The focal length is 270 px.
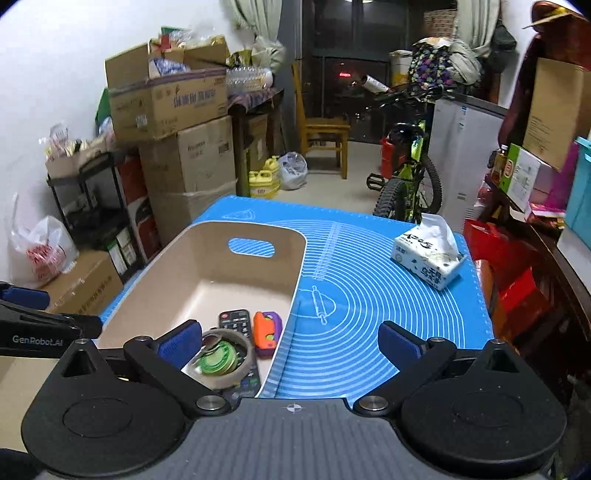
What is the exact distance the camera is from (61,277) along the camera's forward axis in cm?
84.5

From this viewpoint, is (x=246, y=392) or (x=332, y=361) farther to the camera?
(x=332, y=361)

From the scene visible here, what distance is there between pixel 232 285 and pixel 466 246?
0.56 m

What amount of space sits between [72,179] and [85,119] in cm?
52.5

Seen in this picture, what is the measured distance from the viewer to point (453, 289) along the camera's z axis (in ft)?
1.60

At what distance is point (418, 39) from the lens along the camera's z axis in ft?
6.63

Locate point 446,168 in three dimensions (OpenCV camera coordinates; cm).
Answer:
(91.4, -55.0, 141.8)

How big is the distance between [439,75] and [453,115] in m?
0.59

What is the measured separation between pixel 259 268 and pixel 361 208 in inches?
54.93

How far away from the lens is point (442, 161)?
148.3 centimetres

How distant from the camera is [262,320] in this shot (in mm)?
408

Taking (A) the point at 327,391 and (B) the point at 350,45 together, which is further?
(B) the point at 350,45

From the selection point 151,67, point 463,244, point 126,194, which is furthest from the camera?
point 126,194

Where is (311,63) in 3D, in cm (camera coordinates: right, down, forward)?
(17.7, -209.7, 240.4)

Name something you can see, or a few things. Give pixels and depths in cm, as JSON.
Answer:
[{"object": "wooden chair", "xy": [325, 126], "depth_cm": 194.3}, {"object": "remote", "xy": [235, 321], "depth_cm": 40.9}, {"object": "bicycle", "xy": [410, 174], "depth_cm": 102.6}]

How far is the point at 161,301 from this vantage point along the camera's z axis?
0.38m

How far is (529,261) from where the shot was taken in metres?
0.83

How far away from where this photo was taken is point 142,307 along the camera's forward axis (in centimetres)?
33.7
